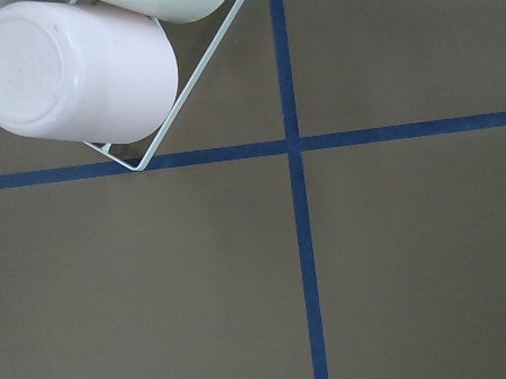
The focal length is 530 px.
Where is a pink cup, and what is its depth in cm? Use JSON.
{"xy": [63, 71], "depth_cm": 22.0}
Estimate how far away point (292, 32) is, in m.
0.378
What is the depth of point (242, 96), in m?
0.379
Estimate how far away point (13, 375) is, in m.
0.386
